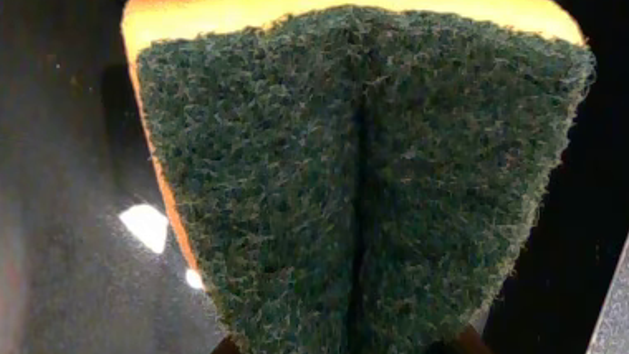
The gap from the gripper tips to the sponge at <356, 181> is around 37 millimeters.
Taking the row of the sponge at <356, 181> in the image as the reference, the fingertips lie below it.
